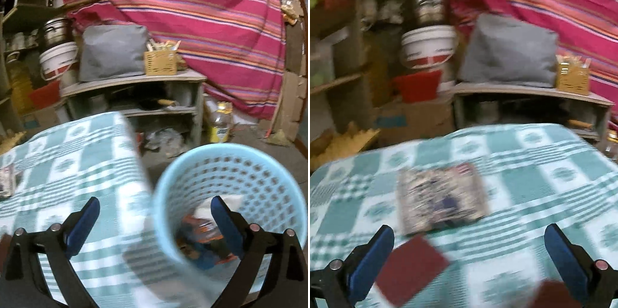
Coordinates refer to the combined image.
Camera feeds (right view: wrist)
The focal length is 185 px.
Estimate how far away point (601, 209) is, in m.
0.22
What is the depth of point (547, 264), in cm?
17.2
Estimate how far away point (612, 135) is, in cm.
88.8
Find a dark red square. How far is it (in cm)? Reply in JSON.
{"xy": [412, 273], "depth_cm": 16.7}
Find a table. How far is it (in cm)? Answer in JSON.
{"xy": [603, 194], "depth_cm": 24.7}
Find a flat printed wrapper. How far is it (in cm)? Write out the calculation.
Location: (441, 200)
Edges: (396, 204), (483, 185)
Size in the image = √((483 - 396)² + (204 - 185)²) = 89 px
True size ≈ 12.1 cm
Depth = focal length × true size / size in the image = 185 × 12.1 / 89 = 25.2 cm
